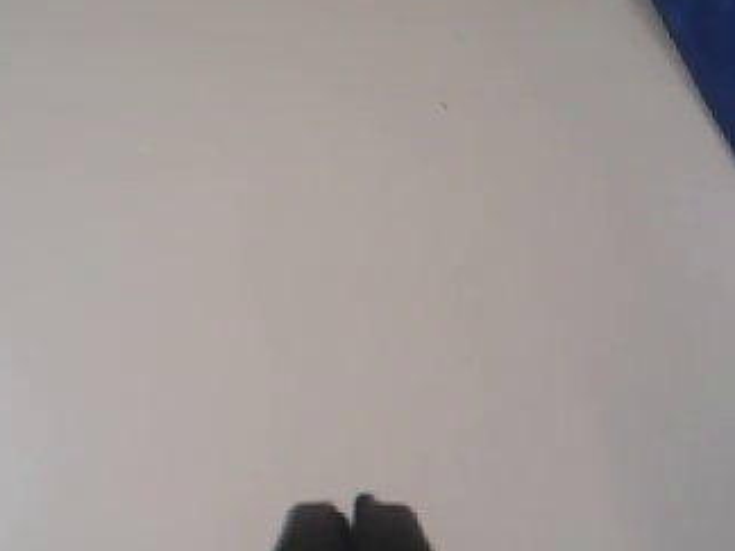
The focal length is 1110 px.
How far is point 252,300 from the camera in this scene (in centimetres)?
44.6

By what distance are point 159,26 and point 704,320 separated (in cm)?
29.4

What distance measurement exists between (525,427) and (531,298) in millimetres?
57

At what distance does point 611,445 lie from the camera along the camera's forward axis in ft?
1.305

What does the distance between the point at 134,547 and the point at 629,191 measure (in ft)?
0.796

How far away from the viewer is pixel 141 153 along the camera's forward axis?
49.9cm

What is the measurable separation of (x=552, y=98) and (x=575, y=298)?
0.108 metres

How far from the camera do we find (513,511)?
38.5cm

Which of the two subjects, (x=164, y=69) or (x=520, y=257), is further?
(x=164, y=69)

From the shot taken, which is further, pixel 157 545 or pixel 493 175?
pixel 493 175

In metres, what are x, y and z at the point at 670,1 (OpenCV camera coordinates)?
(0.139, -0.126, 0.521)

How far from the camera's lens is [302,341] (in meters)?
0.433

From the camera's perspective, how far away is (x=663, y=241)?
1.474 ft

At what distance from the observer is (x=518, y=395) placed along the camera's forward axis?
1.353ft

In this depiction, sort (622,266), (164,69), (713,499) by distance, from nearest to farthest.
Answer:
(713,499) < (622,266) < (164,69)

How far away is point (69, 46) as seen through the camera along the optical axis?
544 millimetres

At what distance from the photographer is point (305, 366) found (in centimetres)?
42.6

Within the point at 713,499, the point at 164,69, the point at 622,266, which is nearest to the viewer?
the point at 713,499

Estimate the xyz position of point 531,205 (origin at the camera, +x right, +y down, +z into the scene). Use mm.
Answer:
(68, -29, 465)

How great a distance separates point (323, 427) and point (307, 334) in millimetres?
42

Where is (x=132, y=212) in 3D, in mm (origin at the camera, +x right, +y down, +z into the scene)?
(-101, -27, 479)

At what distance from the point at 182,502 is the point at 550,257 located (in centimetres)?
17.3

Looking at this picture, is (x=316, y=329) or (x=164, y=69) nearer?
(x=316, y=329)
